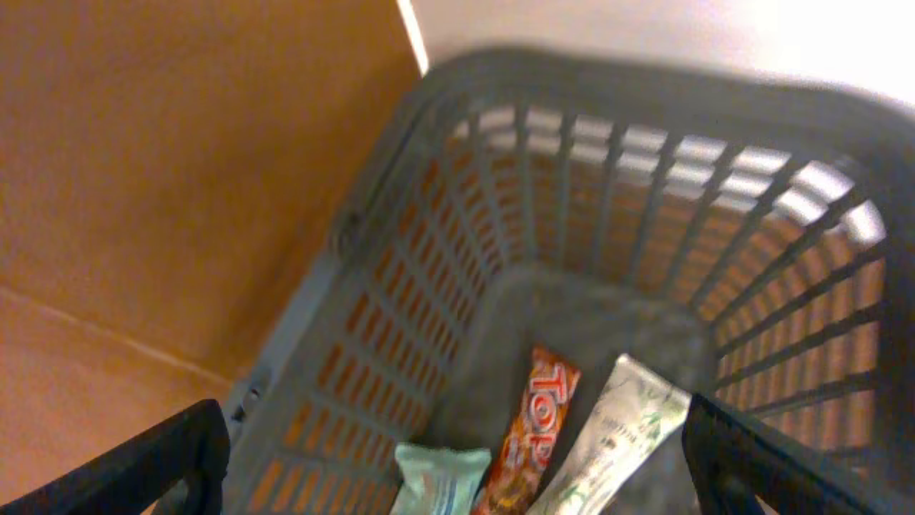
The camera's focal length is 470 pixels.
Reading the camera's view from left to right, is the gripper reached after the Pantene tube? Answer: no
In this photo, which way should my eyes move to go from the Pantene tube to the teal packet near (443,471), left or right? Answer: left
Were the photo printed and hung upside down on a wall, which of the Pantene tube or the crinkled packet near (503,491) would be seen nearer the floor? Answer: the Pantene tube
